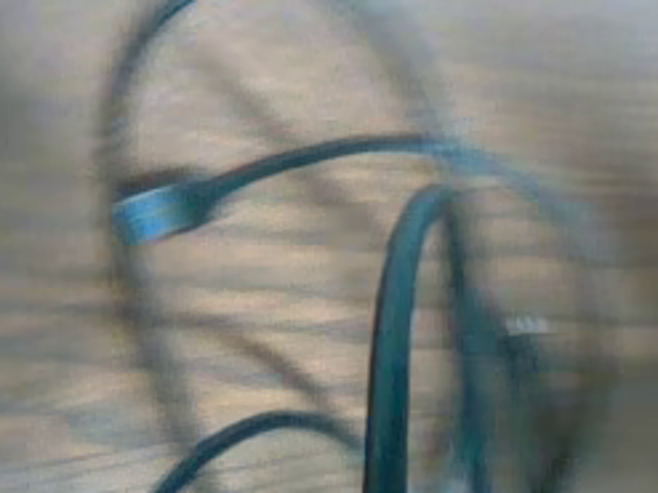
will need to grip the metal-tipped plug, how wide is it ~2.0 cm
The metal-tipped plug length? ~3.0 cm
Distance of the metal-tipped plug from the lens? ~25.1 cm
